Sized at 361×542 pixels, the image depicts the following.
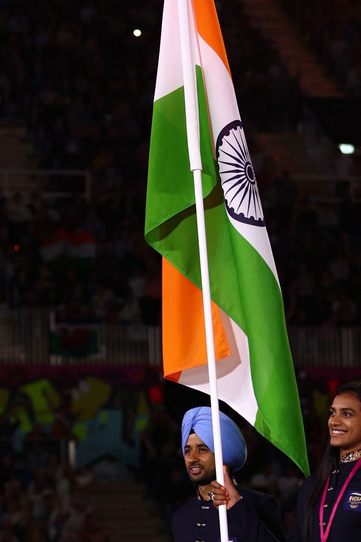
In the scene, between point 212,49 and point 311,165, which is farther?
point 311,165

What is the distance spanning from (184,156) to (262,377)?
41.5 inches

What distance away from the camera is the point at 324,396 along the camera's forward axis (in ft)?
85.3

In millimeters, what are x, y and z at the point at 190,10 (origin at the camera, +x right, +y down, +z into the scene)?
(44, -1116, 8187)

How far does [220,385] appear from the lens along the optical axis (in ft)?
26.2

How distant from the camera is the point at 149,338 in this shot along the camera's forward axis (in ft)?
85.2

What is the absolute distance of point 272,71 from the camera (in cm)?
3450

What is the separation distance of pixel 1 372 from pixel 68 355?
0.97 meters

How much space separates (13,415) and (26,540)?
3347mm

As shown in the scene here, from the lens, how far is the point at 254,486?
24088 mm

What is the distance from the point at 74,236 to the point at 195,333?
1944cm

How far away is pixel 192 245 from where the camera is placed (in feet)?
26.8

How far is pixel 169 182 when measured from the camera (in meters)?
8.18

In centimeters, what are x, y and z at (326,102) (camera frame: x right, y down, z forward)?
(255, -293, 3311)

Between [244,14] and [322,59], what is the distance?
191cm

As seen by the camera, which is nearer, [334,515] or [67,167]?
[334,515]

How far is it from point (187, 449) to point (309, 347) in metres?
18.7

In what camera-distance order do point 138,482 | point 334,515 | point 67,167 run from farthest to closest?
point 67,167 > point 138,482 > point 334,515

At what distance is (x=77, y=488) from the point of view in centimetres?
2429

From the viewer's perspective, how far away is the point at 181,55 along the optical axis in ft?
26.7

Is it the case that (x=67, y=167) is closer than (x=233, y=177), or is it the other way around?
(x=233, y=177)

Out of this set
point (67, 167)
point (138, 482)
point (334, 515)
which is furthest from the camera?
point (67, 167)

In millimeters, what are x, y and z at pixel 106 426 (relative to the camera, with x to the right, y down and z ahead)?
(-1012, 2119, 25722)
